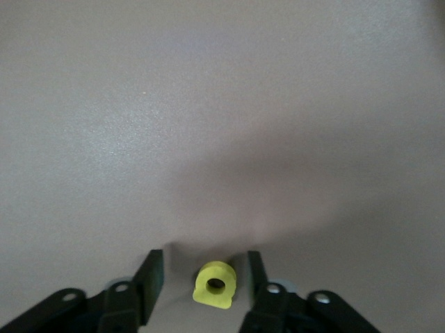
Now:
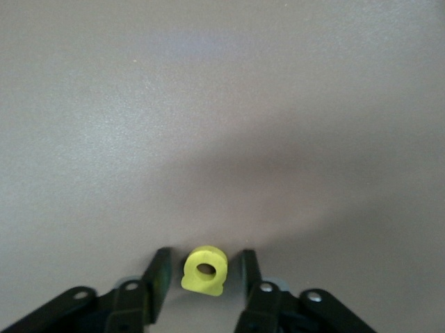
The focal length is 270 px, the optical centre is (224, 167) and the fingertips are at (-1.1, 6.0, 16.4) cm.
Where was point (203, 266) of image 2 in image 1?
[213, 281]
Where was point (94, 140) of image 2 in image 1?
[99, 143]
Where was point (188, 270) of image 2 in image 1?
[199, 284]
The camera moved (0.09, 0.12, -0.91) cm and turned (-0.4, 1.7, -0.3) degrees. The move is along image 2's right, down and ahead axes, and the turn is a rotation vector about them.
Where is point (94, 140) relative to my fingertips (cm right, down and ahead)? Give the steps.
Match in image 1: (99, 143)
Lens distortion: small
Corrected for the turn = (99, 143) rotated by (0.4, -1.7, 0.3) degrees = (89, 140)
Parallax in x = 89 − 94 = -5 px, too small to triangulate
Depth ≈ 15.3 cm
Right of the camera = (x − centre x) × depth ÷ focal length = (94 − 224) × 15.3 ÷ 270 = -7.4 cm
Down from the camera = (y − centre y) × depth ÷ focal length = (140 − 167) × 15.3 ÷ 270 = -1.5 cm
Offset = (right, down, depth) − fingertips = (-7.4, -1.5, 15.3) − (-1.1, 6.0, 16.4) = (-6.3, -7.5, -1.1) cm
Between the fingers? no
